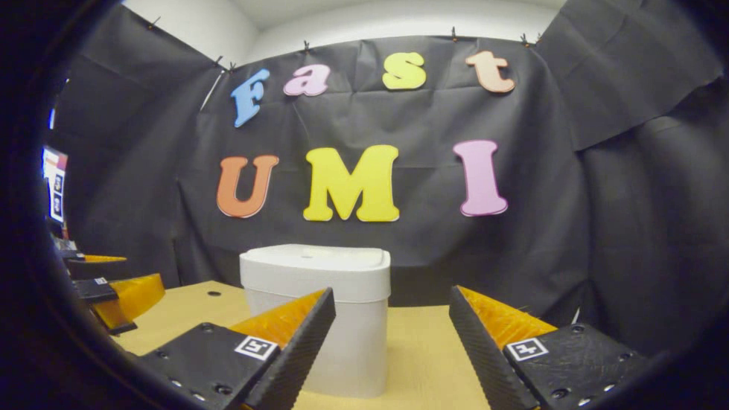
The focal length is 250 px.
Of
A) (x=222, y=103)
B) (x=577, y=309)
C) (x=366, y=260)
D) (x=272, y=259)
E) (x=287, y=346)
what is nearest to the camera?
(x=287, y=346)

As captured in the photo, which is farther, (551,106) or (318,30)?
(318,30)

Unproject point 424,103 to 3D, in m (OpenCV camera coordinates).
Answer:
(0.228, -0.459, 0.840)

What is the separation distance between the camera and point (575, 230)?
23.36 inches

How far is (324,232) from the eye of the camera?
851mm

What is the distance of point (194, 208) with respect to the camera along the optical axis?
0.96m

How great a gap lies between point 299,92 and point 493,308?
1158 millimetres

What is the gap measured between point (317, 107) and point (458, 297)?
100.1 centimetres

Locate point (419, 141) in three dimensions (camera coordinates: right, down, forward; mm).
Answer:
(198, -262, 821)

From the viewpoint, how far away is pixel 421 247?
0.76 meters

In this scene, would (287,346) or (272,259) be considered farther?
(272,259)

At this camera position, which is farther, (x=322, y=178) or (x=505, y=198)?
(x=322, y=178)

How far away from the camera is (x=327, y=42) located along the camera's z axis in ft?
3.50

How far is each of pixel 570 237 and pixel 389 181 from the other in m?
0.71

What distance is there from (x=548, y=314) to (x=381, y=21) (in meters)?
2.23

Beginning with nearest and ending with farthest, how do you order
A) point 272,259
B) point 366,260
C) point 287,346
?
1. point 287,346
2. point 272,259
3. point 366,260

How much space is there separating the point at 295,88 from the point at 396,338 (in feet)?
3.97

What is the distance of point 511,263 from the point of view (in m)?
0.68

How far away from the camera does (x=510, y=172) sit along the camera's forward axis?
69.7 centimetres

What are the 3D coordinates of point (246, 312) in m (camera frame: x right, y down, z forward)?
(-0.404, 0.407, 0.637)

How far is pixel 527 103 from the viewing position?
67.1 cm

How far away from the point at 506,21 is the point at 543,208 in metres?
1.61

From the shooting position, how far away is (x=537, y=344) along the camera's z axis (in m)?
0.06
